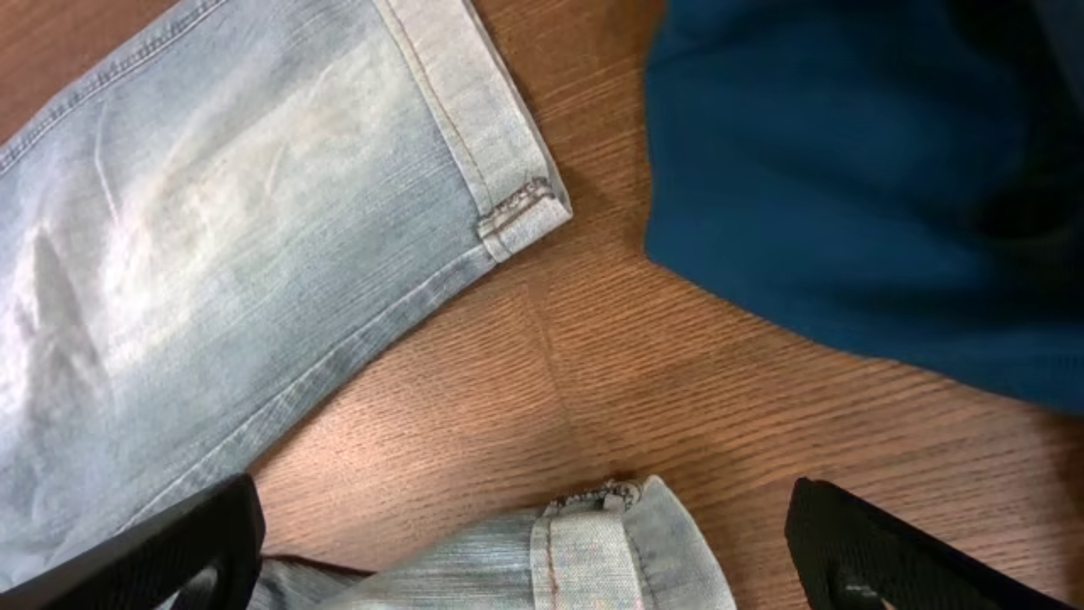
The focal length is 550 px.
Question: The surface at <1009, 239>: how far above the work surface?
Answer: Measured up from the work surface, the surface at <1009, 239> is at 1.5 centimeters.

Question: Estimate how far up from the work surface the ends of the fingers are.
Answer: The tool tip's height over the work surface is 11.8 centimeters.

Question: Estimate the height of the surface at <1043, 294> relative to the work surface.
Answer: Measured up from the work surface, the surface at <1043, 294> is at 1.9 centimeters.

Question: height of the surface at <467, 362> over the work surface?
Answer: The surface at <467, 362> is 0.0 centimeters above the work surface.

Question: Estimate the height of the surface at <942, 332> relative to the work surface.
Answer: The surface at <942, 332> is 1.7 centimeters above the work surface.

